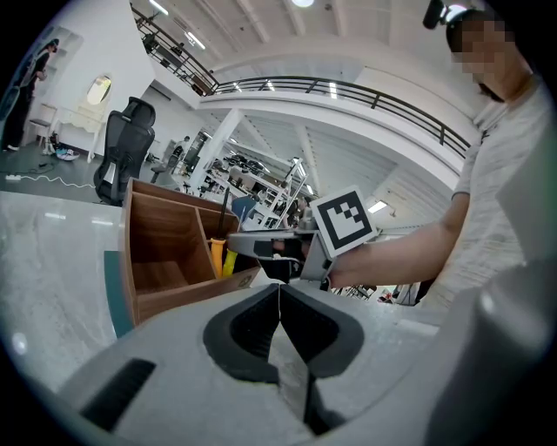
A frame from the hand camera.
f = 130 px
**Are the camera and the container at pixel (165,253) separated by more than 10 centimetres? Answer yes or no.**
Yes.

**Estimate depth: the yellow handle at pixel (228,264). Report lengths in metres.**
I'd estimate 0.18 metres.

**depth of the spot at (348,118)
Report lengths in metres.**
Estimated at 1.54 metres.

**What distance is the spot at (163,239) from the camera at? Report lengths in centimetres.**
Close to 16 centimetres.

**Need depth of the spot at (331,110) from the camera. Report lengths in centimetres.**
164 centimetres.

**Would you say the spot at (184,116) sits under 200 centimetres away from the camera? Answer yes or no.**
No.

